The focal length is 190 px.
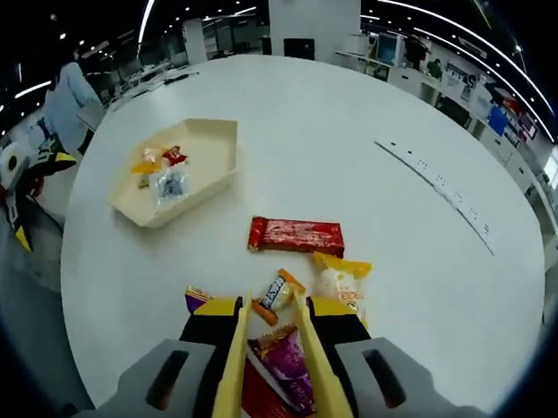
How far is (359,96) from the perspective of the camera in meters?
0.43

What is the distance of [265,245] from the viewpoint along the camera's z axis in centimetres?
16.5

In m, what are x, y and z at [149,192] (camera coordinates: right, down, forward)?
(-0.177, -0.023, 0.215)

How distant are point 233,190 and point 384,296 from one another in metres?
0.20

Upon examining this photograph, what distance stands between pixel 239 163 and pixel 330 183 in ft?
0.40

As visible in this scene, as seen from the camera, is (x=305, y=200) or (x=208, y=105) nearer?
(x=305, y=200)

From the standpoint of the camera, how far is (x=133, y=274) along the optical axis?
0.15m

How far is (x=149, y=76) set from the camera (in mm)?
3160

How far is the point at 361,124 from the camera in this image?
316mm

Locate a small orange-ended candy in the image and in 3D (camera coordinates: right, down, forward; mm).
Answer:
(274,295), at (-3, 67, 135)

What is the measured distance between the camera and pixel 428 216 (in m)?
0.19

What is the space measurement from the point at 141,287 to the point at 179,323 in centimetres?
6.0

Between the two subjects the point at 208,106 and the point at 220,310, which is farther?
the point at 208,106

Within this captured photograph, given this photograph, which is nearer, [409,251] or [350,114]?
[409,251]

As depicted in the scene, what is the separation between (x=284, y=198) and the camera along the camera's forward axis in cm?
20.7

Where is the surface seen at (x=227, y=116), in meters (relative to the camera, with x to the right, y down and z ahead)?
(-0.102, -0.188, 0.342)

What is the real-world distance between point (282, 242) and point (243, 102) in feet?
1.22

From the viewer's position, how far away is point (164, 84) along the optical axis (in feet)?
2.39
